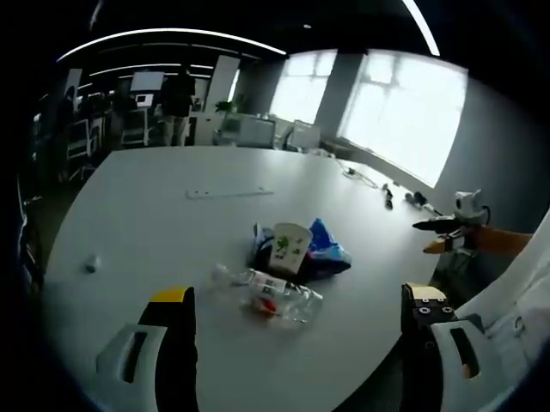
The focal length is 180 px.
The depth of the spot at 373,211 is 77.3 centimetres.
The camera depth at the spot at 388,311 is 31.4 centimetres.
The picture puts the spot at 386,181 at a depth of 153.0 centimetres.
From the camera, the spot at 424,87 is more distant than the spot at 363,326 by 123.9 centimetres.
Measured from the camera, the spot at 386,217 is 76.8 centimetres away.
